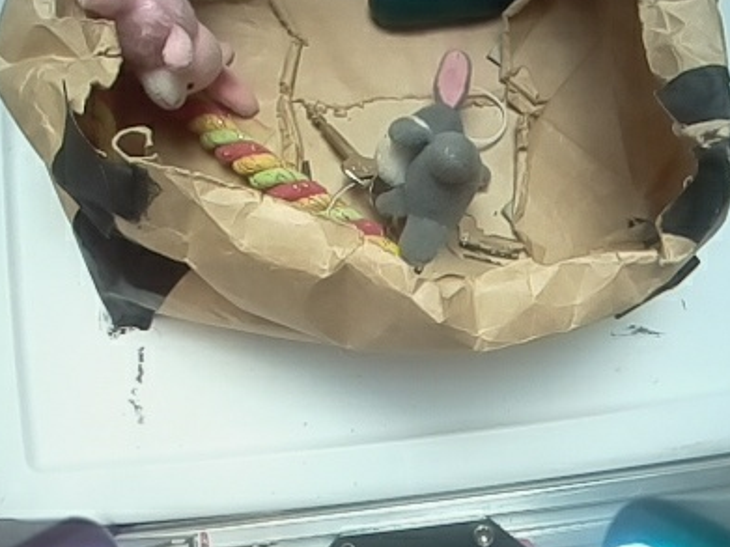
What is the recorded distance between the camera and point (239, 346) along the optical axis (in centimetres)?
30.6

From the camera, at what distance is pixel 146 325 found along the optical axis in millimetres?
306

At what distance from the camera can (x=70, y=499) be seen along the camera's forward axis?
0.290 m

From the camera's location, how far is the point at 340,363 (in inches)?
11.98

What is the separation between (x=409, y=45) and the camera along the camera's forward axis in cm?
32.1

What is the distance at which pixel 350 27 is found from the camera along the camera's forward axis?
12.70 inches

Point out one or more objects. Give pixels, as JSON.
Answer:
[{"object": "white lid", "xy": [398, 424]}]
